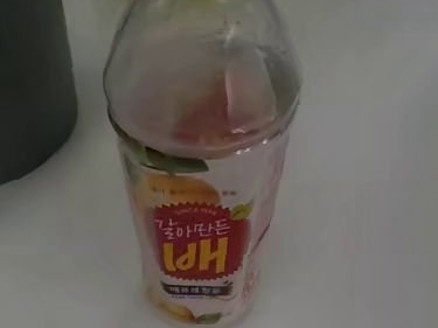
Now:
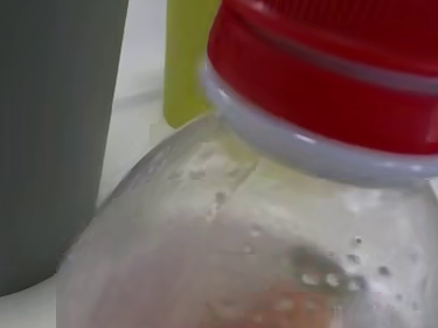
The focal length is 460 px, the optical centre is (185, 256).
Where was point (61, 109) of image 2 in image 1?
[32, 1]
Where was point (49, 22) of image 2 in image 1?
out of view
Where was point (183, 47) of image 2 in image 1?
out of view
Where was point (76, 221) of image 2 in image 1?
[68, 93]
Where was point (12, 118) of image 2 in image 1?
[2, 19]
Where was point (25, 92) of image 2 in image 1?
out of view
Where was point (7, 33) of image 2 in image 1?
out of view
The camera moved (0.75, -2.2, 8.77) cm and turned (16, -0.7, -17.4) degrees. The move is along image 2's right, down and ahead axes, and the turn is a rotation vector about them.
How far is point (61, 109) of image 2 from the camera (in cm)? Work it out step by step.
Match in image 1: (32, 1)
Lens distortion: small
With the camera's turn undone = (32, 1) rotated by (-16, 0.7, 17.4) degrees = (110, 121)
Shift in x = 110 - 61 = 49 px
Pixels from centre = 110 - 185 = -75 px
Depth = (focal length * move right - pixels from centre * move ahead) / shift = (460 * 0.75 - (-75) * 8.77) / 49 = (345 - (-657.75)) / 49 = 1002.75 / 49 = 20.5 cm
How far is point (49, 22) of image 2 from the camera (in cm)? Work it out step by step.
Match in image 1: out of view, so can't triangulate
Depth by eye ~ 16.8 cm
